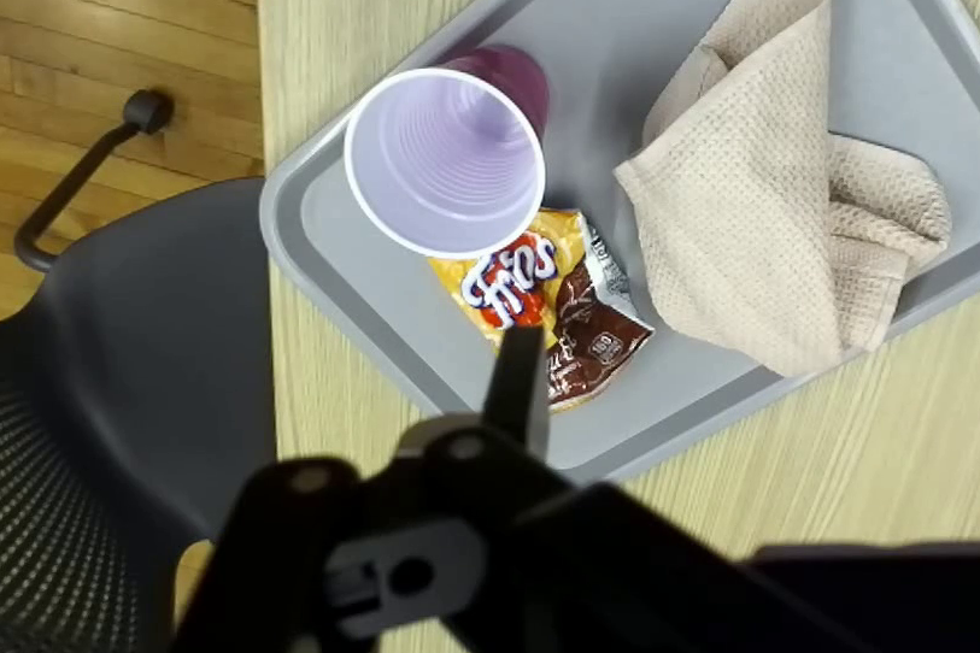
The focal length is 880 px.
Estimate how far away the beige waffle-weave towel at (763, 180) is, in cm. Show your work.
True size ≈ 18.6 cm
Opposite edges: (696, 47), (850, 351)
Size in the image = √((850 - 696)² + (351 - 47)²) = 341 px
Distance = focal length · true size / size in the image = 880 · 18.6 / 341 = 48.0 cm
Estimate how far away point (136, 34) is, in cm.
128.3
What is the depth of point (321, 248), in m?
0.56
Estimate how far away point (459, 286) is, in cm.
54.9
